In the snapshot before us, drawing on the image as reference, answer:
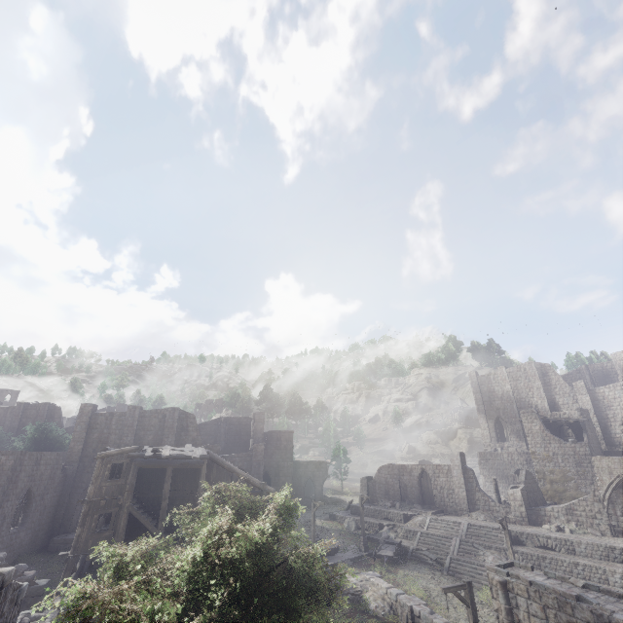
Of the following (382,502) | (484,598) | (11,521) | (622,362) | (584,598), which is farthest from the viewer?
(622,362)

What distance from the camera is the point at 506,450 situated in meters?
47.3

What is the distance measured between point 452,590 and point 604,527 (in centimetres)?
2290

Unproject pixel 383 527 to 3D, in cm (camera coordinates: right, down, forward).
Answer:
(807, 2431, 3512)

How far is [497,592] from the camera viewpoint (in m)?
14.5

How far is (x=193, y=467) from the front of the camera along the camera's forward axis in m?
22.3

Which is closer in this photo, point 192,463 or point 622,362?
point 192,463

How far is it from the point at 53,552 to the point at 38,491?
5.61 m

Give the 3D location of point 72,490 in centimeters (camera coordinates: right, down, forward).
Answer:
(-2451, 1832, 3195)

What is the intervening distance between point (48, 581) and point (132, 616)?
18230 millimetres

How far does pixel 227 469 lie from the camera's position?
81.6 feet

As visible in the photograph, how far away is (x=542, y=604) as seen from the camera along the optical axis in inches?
506

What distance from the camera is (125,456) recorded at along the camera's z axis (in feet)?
69.8

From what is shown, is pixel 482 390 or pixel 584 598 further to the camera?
pixel 482 390

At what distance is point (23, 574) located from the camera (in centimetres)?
1705

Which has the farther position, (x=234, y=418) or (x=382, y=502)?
(x=234, y=418)

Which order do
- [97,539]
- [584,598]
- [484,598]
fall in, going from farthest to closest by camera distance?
[484,598]
[97,539]
[584,598]

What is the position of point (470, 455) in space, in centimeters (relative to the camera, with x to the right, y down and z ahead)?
(3465, 3126, 6781)

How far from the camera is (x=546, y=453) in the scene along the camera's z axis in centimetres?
3788

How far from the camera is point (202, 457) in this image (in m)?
22.6

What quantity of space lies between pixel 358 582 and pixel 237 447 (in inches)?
1026

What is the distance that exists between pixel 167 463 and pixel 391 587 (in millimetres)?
17784

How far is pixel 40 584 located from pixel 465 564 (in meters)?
29.7
